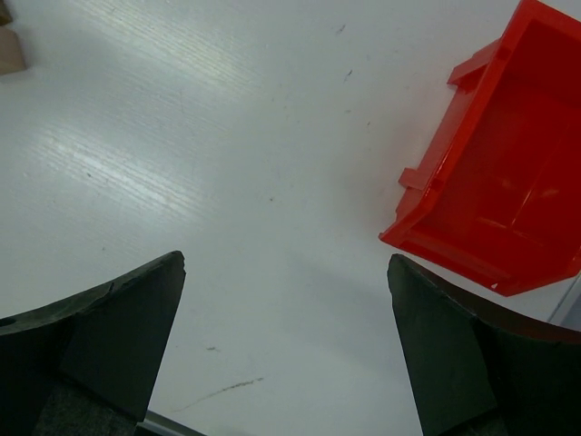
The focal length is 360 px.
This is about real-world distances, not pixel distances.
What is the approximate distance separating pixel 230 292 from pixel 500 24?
0.32 metres

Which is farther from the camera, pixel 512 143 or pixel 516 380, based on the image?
pixel 512 143

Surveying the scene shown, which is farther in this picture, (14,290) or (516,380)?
(14,290)

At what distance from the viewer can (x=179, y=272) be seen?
14.4 cm

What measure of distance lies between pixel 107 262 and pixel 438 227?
0.30 m

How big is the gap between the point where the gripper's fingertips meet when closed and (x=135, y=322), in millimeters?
62

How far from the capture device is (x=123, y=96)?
30.2 centimetres

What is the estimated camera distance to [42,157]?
313 millimetres

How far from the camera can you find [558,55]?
23.9 cm

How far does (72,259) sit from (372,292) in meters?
0.28

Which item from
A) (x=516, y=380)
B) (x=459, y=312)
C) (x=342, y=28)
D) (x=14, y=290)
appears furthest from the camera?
(x=14, y=290)

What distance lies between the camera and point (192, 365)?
0.35 metres

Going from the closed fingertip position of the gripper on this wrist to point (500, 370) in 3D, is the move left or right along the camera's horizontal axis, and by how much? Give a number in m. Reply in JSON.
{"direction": "right", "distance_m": 0.043}

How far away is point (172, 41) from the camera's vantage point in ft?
0.96

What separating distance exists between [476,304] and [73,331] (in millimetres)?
95

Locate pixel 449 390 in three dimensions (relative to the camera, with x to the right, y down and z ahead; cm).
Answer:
(3.8, 4.3, 8.8)

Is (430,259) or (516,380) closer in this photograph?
(516,380)

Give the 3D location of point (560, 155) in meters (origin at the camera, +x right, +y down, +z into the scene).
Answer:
(0.224, -0.052, 0.300)

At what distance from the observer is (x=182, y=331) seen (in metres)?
0.34

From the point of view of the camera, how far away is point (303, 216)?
31.8 cm

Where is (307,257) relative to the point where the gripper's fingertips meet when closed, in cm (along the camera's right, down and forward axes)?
(1.4, 1.9, 17.5)

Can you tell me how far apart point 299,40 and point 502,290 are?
10.35 inches

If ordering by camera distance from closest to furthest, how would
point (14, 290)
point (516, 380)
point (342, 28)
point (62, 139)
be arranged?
point (516, 380)
point (342, 28)
point (62, 139)
point (14, 290)

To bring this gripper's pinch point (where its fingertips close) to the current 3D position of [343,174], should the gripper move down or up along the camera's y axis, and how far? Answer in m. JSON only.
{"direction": "up", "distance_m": 0.054}

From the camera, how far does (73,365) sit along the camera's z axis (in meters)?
0.08

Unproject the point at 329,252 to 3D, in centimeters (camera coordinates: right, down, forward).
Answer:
(2.8, 3.3, 32.3)

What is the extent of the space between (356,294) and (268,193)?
0.405ft
